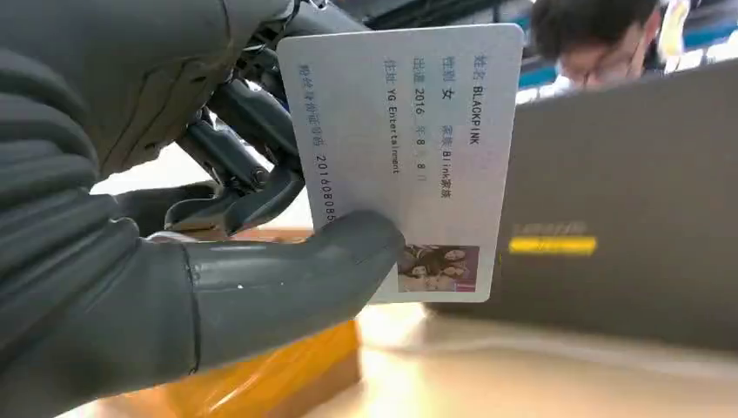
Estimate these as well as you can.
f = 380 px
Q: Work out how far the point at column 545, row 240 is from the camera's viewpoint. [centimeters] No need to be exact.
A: 36 centimeters
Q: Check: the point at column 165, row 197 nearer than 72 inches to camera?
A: yes
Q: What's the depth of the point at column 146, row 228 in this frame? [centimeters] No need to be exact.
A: 82 centimeters
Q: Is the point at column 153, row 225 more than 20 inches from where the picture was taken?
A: yes
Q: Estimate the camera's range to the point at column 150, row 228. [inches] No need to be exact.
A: 32 inches
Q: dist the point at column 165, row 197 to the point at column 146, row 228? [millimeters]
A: 81 millimeters
